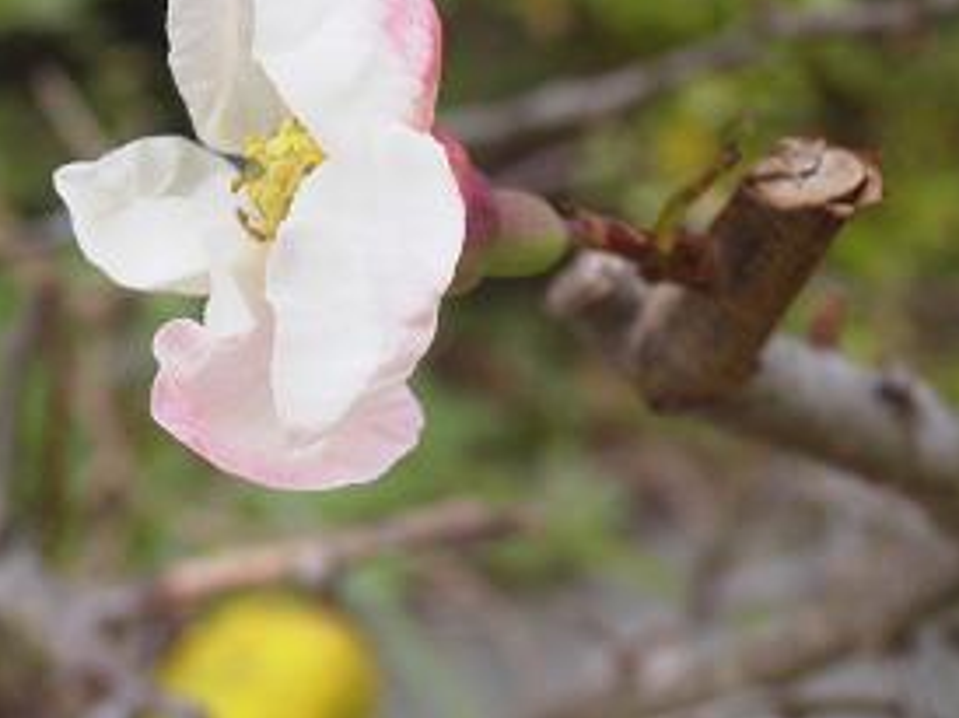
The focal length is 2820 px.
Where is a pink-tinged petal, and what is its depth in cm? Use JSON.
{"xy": [362, 274], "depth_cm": 17.3}
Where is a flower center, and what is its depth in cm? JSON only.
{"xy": [274, 176], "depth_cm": 18.8}
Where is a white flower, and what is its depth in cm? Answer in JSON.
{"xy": [288, 197], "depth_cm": 18.7}
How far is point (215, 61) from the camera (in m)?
0.191
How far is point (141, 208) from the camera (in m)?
0.193
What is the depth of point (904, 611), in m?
0.290
